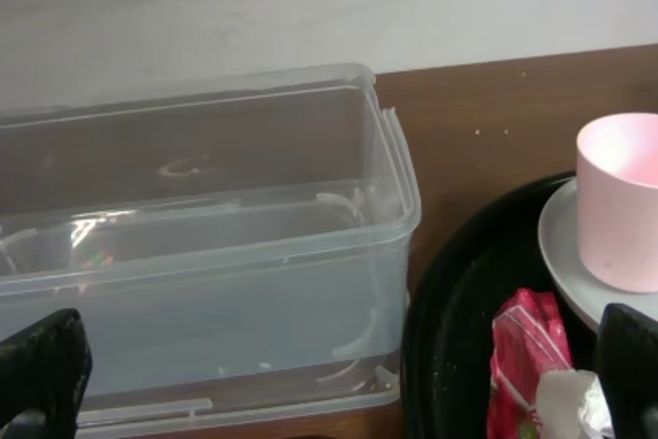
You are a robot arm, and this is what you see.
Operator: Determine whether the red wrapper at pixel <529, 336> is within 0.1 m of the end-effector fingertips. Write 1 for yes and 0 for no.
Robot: 0
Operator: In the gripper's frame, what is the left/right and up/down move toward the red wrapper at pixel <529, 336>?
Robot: right by 0.095 m, then down by 0.131 m
